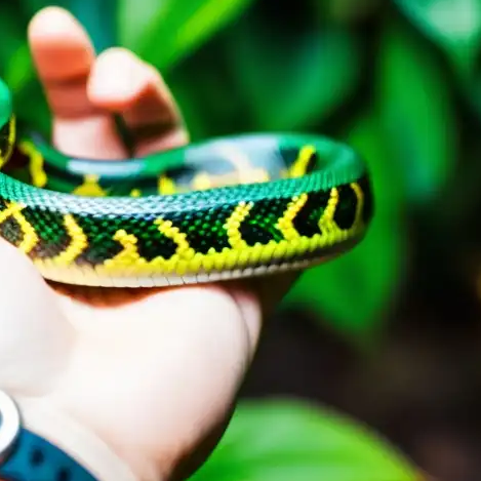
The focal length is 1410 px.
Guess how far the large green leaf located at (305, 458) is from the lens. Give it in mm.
Around 439 millimetres.
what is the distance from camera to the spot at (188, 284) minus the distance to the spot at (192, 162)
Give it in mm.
Around -59 millimetres.
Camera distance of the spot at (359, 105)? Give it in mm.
Around 480 millimetres.
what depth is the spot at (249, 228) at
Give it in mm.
Around 366 millimetres.
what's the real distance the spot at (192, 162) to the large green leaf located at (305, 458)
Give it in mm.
Around 99 millimetres.
